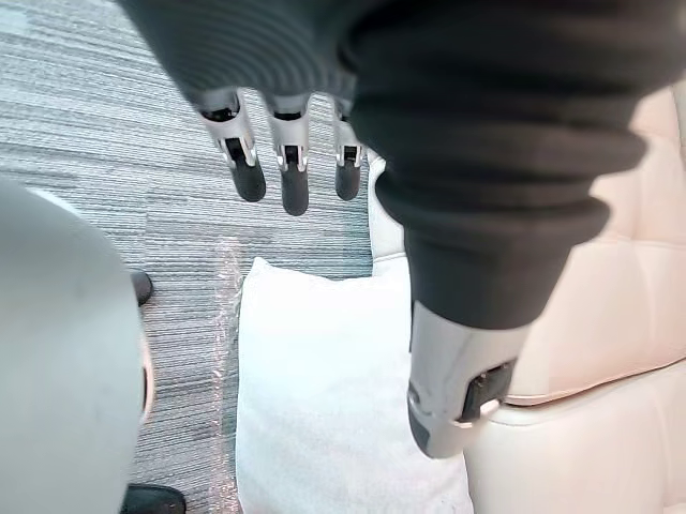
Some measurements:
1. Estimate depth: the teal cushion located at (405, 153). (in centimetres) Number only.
not in view
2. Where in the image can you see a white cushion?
(321, 387)
